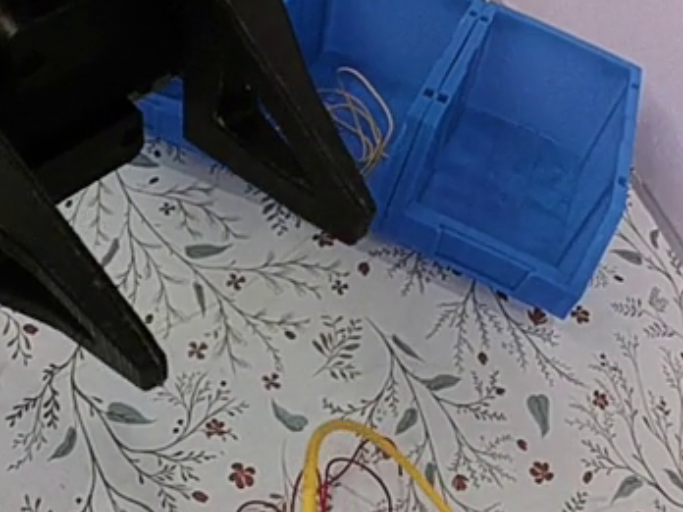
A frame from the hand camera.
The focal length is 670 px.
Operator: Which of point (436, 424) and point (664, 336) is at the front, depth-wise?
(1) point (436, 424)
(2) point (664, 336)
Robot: (1)
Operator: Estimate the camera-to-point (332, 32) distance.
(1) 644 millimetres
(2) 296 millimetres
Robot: (1)
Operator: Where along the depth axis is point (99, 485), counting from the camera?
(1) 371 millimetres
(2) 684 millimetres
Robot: (1)
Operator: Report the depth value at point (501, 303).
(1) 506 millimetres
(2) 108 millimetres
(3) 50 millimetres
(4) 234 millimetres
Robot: (1)
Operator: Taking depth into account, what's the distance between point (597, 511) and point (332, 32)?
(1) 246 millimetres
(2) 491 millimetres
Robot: (2)
